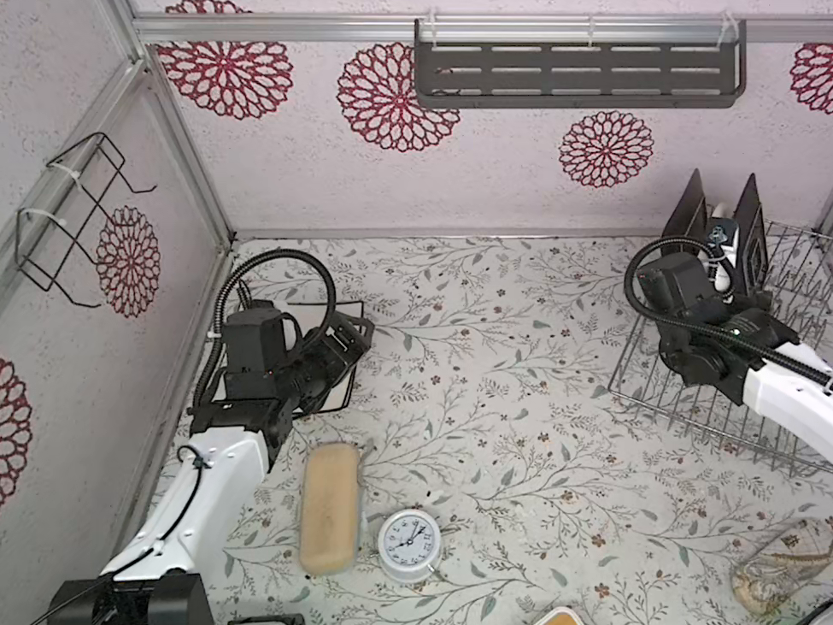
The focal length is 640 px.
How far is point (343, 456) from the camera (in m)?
0.91
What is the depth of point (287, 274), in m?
1.17
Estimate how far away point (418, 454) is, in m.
0.95
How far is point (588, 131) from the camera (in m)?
1.12
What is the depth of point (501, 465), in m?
0.94
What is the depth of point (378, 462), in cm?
94.4
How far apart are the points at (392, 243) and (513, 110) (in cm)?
34.5
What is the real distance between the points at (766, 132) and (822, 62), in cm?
14.2
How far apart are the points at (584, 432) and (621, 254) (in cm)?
38.7
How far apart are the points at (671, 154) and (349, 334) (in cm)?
69.6
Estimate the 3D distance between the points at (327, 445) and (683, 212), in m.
0.65
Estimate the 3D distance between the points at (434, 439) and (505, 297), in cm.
29.8
